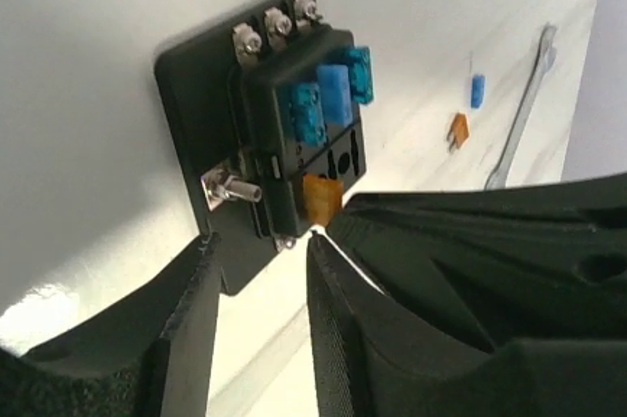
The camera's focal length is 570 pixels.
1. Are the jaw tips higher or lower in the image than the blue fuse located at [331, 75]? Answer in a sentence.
In the image, the jaw tips appear lower than the blue fuse located at [331, 75].
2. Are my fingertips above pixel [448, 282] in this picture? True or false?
True.
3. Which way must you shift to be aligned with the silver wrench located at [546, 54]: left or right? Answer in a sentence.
The lateral correction needed for the silver wrench located at [546, 54] is to the right.
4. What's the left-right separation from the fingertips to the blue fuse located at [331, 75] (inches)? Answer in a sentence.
In the left-right direction, the blue fuse located at [331, 75] is displaced from the claw by 1.1 inches right.
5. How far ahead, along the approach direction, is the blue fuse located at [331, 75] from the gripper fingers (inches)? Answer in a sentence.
Measured along the approach axis, the fingertips are short of the blue fuse located at [331, 75] by 1.9 inches.
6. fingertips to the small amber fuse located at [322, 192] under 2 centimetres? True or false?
false
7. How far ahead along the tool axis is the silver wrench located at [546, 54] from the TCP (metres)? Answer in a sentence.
Along the gripper's pointing direction, the silver wrench located at [546, 54] lies ahead of the fingertips by 0.299 metres.
